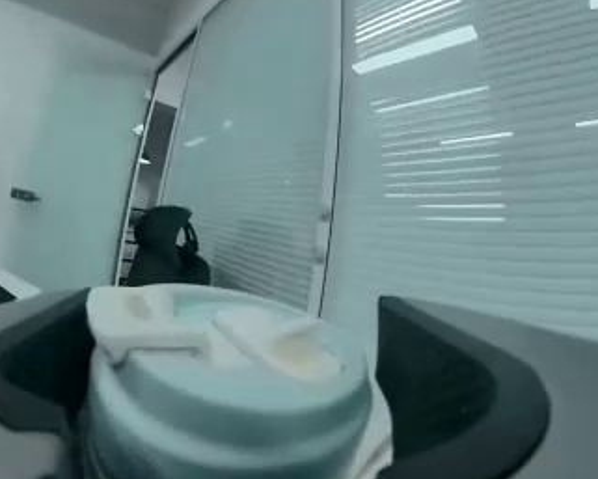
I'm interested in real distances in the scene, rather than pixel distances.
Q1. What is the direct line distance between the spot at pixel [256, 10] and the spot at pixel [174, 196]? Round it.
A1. It comes to 96 centimeters.

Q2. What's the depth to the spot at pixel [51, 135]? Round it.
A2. About 147 centimeters.

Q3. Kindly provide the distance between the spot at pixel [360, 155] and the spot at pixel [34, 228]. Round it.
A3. I'd say 223 centimeters.

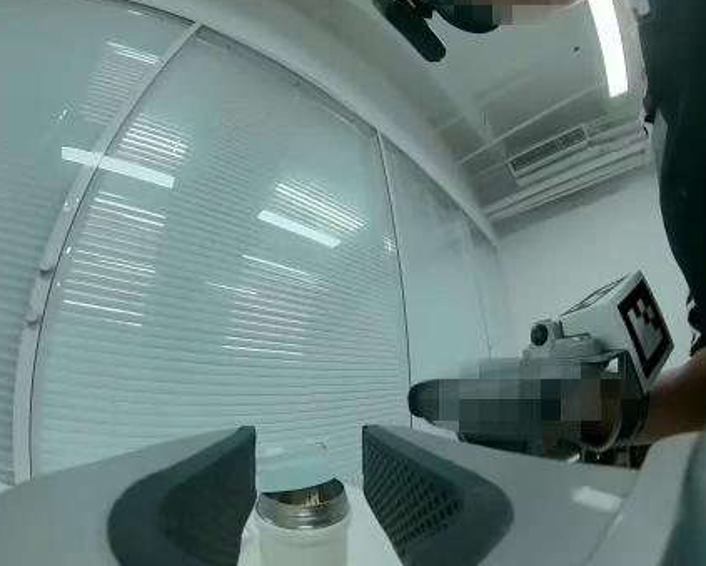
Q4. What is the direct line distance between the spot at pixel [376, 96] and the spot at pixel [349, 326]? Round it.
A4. It comes to 173 centimeters.

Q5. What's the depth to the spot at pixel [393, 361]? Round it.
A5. About 89 centimeters.

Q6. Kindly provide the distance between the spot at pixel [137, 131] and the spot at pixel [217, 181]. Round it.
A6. I'd say 26 centimeters.

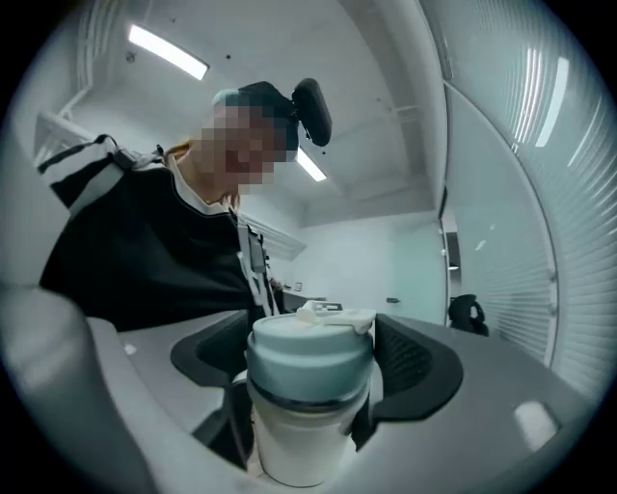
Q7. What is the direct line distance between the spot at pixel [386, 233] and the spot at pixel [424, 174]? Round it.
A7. It comes to 140 centimeters.

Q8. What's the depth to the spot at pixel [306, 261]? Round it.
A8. About 339 centimeters.

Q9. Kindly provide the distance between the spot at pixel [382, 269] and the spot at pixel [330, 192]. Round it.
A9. I'd say 217 centimeters.

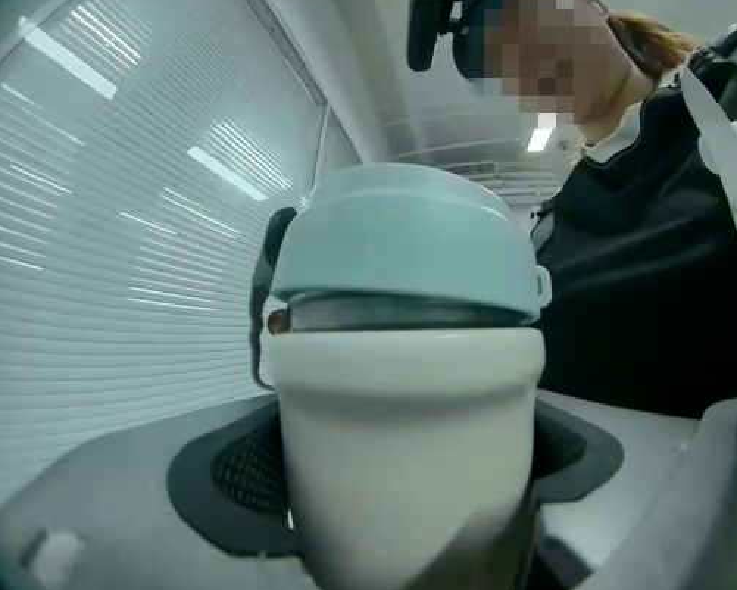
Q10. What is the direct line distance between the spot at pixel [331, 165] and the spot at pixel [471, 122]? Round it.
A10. It comes to 199 centimeters.

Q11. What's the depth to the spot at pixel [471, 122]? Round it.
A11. About 196 centimeters.

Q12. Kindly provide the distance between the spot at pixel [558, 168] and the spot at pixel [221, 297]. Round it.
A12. I'd say 406 centimeters.

